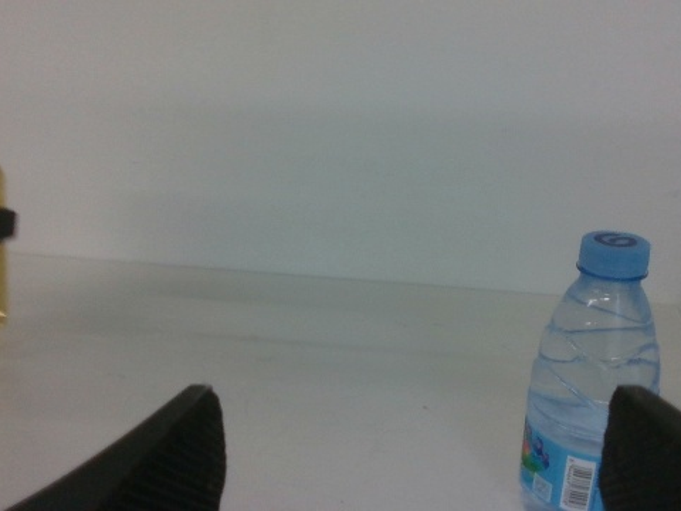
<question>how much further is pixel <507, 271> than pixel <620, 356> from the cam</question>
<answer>13.5 inches</answer>
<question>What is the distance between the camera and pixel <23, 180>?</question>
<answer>28.0 inches</answer>
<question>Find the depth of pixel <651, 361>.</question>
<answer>12.1 inches</answer>
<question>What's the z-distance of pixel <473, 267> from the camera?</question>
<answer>25.5 inches</answer>
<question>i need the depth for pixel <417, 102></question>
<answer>23.5 inches</answer>
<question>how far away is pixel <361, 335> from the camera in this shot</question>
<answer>21.9 inches</answer>
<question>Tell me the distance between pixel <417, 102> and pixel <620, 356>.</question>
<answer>14.2 inches</answer>
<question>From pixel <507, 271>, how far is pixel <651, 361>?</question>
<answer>13.3 inches</answer>
